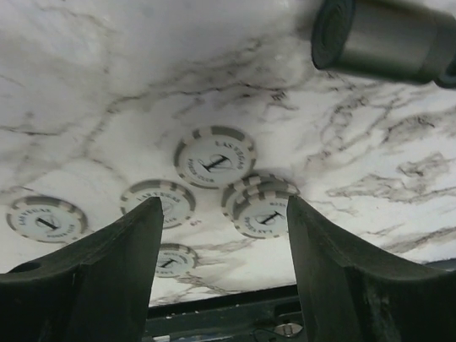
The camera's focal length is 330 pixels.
> How much distance separates the camera from the small white round chip at 214,156? In centimeters, please. Round it. Don't use digits.
sixteen centimetres
> Estimate how far from the lens the dark cylinder at 365,35 is. In centimeters, please. Round it. Don't use digits.
ten centimetres
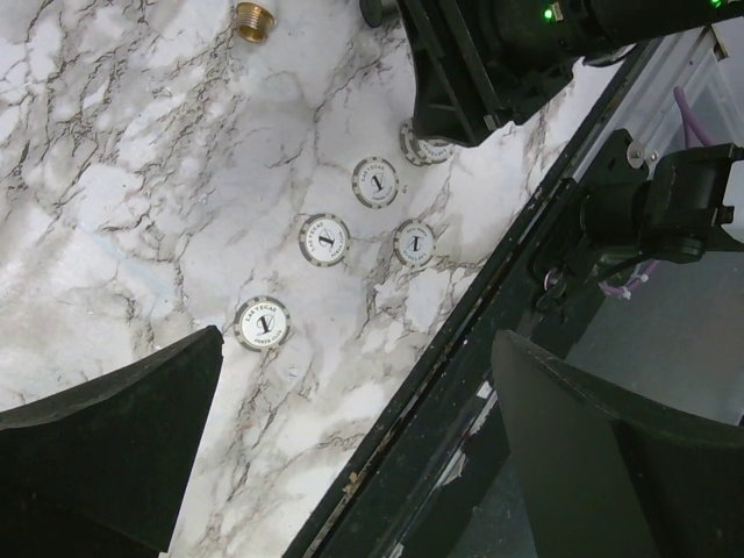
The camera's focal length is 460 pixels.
> How much distance separates the camera from the brass fitting? In centimeters, please. Round it. Don't use digits.
twenty-eight centimetres
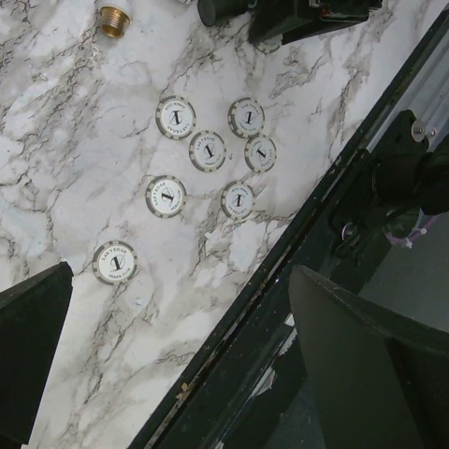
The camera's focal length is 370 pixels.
> How much distance separates the camera from the small brass fitting? In centimeters, please. Round it. Don't use digits.
twenty-nine centimetres
